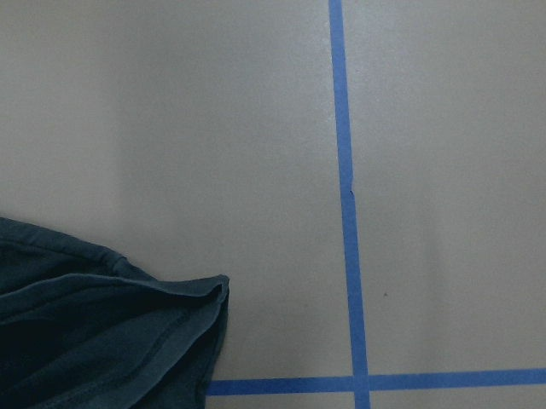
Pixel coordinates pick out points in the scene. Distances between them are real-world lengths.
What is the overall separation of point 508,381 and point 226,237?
0.210 metres

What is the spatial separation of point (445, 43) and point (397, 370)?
238 millimetres

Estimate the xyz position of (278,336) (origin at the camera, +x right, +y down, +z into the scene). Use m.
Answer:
(0.003, 0.091, 0.270)

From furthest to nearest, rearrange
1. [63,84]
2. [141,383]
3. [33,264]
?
1. [63,84]
2. [33,264]
3. [141,383]

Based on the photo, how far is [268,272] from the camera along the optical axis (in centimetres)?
27.7

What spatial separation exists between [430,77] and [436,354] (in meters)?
0.197

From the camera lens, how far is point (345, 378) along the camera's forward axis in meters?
0.263

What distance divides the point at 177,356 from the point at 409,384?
0.507 feet

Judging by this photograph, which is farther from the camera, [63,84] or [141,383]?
[63,84]

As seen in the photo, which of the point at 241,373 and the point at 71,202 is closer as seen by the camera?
the point at 241,373

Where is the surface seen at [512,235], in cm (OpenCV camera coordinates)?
(16.4, 2.2, 27.1)

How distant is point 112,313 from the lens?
10.58 inches

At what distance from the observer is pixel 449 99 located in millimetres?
289

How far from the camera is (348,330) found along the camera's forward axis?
0.268m

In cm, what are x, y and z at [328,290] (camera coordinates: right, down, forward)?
(3.8, 6.0, 27.3)

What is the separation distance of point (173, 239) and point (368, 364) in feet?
0.524

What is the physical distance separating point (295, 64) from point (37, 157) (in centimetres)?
21.0

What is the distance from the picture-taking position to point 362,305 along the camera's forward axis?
270 millimetres

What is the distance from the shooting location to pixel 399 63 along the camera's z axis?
0.970 ft

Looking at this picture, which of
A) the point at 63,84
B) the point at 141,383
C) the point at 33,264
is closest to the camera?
the point at 141,383

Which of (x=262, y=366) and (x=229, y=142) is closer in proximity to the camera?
(x=262, y=366)

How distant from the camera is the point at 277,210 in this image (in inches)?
11.18

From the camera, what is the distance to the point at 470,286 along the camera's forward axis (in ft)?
0.878
